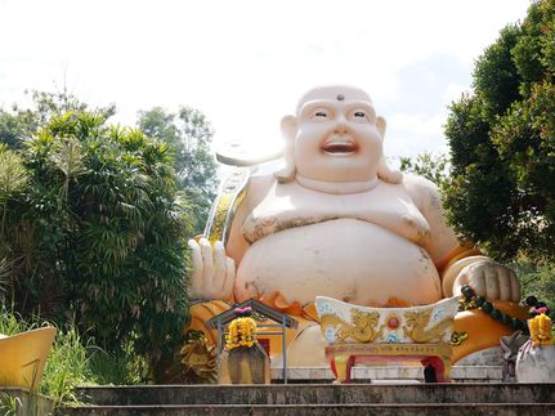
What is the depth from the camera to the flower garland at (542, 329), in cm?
893.0
